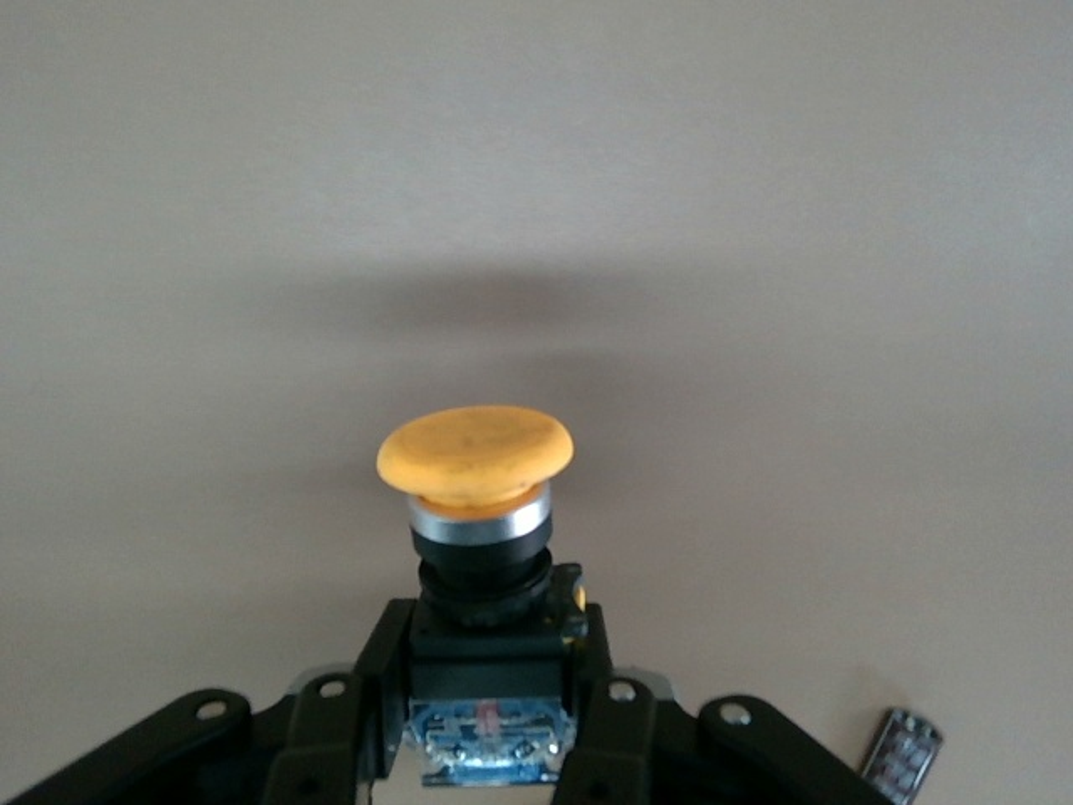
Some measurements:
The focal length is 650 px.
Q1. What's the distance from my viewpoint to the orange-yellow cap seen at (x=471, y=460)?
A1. 12.8 centimetres

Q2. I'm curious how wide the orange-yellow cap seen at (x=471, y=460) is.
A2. 3.9 centimetres

